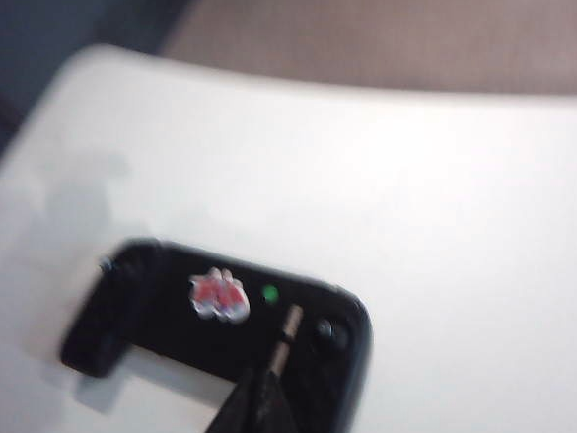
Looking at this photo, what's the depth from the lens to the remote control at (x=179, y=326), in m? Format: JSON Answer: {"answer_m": 0.326}
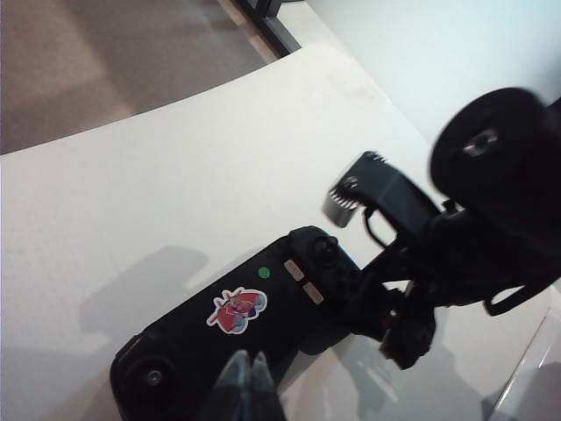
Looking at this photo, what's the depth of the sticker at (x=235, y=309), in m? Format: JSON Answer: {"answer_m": 0.320}
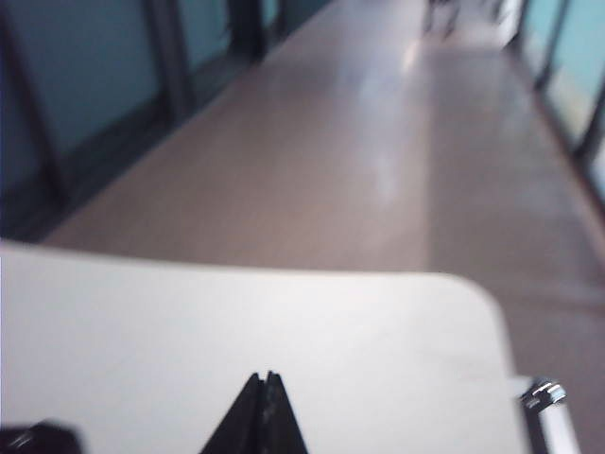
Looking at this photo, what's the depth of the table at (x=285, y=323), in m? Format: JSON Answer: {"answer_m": 0.368}
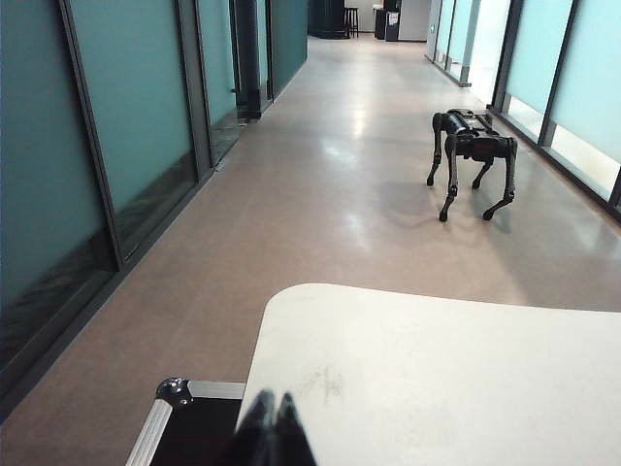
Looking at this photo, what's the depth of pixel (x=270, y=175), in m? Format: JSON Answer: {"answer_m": 2.406}
